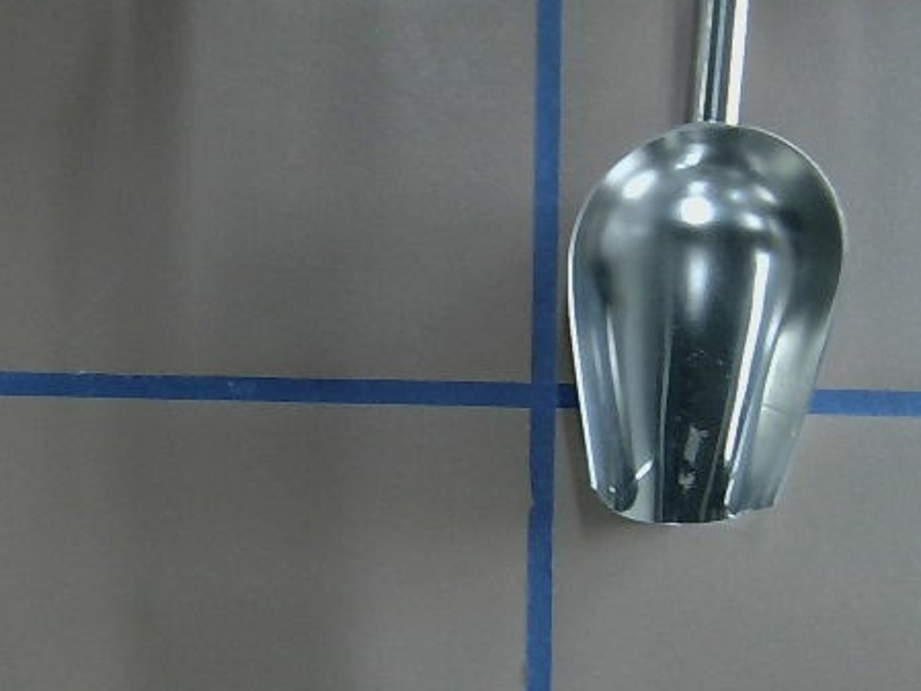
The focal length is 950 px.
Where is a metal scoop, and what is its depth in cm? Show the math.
Pixel: (708, 240)
Edges: (588, 201), (839, 251)
Span in pixels = √((839 − 588)² + (251 − 201)²) = 256 px
Real span ≈ 9.0 cm
Depth = focal length × real span ÷ span in pixels = 950 × 9.0 ÷ 256 = 33.4 cm
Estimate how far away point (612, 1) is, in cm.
38.9
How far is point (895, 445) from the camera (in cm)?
37.2
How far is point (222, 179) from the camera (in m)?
0.39
